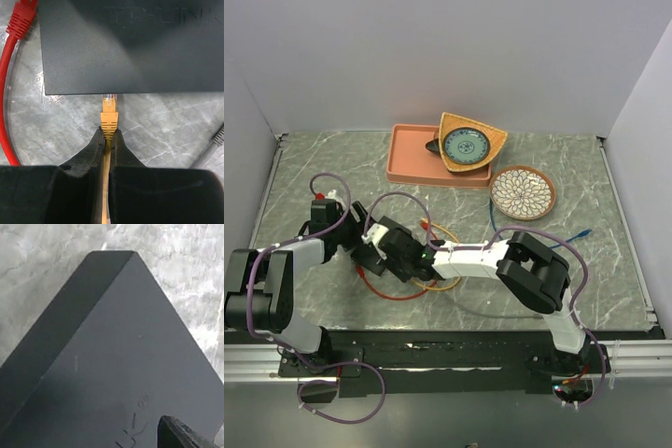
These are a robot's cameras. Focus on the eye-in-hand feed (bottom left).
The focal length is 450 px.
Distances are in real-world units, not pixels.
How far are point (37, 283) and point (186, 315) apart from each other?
0.286 ft

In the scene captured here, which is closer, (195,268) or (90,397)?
(90,397)

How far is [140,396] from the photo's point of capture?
0.542ft

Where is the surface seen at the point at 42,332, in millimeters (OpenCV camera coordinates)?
(-25, -1, 157)

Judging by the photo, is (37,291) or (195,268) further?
(195,268)

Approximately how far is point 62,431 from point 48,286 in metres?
0.056

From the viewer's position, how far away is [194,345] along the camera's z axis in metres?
0.180

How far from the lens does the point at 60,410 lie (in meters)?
0.142

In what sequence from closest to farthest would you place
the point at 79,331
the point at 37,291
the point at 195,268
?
the point at 79,331 < the point at 37,291 < the point at 195,268

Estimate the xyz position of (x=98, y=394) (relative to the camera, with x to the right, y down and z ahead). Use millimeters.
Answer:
(-5, 20, 152)

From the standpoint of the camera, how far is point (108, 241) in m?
0.186

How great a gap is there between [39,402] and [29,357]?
20 mm

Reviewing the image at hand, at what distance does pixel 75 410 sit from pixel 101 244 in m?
0.072

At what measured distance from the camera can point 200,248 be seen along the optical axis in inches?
8.83

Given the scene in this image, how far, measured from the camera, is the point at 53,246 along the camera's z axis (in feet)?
0.551

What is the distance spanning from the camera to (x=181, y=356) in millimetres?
176

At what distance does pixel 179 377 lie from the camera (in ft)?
0.582

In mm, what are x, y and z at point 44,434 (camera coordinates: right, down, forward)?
(-21, 31, 139)

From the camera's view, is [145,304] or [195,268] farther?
[195,268]

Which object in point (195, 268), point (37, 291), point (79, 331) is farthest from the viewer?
point (195, 268)

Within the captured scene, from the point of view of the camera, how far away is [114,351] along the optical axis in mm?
154

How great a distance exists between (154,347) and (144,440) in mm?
36

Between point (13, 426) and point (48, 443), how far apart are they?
0.050 ft
